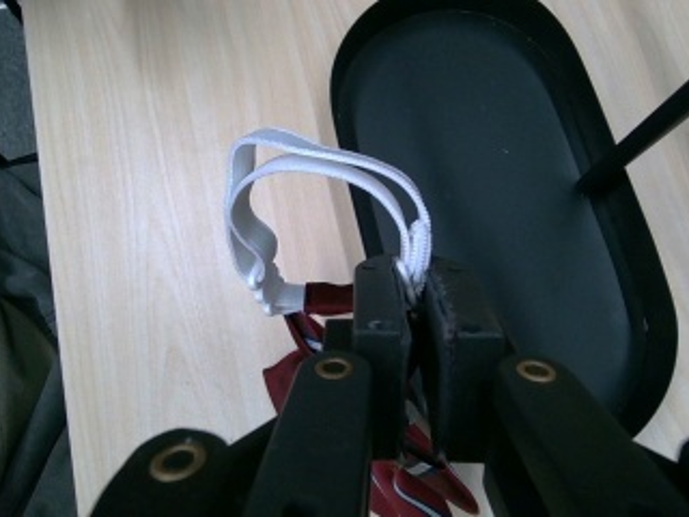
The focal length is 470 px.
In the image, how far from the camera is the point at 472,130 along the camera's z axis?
301 mm

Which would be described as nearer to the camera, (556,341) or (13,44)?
(556,341)

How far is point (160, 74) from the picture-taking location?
332mm

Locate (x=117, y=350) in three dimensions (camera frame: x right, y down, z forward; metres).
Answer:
(-0.140, 0.057, 0.294)

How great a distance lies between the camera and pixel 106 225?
312 millimetres

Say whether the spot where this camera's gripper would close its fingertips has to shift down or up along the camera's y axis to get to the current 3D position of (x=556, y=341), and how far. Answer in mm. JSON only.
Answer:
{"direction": "down", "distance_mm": 43}

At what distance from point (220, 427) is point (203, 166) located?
166 mm

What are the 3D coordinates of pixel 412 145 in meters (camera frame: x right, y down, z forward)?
(0.044, -0.073, 0.303)

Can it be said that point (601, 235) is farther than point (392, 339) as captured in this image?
Yes

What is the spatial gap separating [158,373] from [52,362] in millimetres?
157

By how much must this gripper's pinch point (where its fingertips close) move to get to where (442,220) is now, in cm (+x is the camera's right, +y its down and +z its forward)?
(4.9, -3.0, 17.9)

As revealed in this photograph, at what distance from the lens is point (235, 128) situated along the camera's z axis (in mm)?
318

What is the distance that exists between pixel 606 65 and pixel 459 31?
10.1 centimetres

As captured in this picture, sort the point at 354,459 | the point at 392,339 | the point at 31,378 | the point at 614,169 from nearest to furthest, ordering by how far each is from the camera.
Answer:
the point at 354,459, the point at 392,339, the point at 614,169, the point at 31,378

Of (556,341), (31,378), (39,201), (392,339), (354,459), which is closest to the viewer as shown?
(354,459)

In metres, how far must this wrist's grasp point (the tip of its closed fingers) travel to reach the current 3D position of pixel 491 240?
0.192

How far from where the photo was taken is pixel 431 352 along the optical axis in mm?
84

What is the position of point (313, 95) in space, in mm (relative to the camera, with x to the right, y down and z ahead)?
(-21, -111, 319)

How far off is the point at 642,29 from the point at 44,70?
42.0cm

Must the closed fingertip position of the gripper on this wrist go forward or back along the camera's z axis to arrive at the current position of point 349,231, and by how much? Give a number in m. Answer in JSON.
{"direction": "forward", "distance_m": 0.185}

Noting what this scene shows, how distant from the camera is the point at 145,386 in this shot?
0.288 metres

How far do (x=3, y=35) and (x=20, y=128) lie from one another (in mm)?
266

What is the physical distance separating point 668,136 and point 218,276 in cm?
30.2

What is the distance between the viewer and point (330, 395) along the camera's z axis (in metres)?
0.066

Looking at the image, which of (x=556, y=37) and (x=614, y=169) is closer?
(x=614, y=169)

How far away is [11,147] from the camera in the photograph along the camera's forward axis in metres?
1.086

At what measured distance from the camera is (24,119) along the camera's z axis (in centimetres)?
107.2
